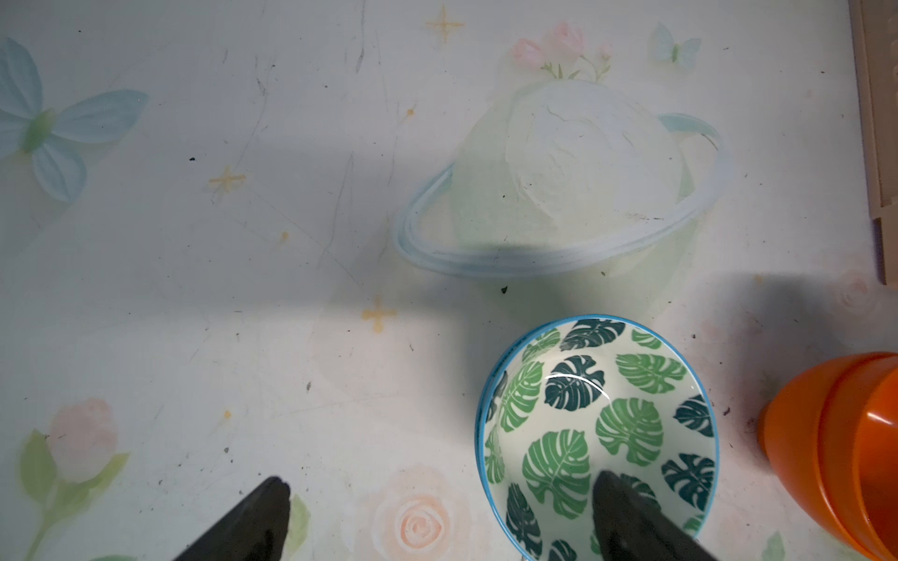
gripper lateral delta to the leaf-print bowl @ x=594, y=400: Right 4 inches
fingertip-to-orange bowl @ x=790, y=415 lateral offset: Right 9 inches
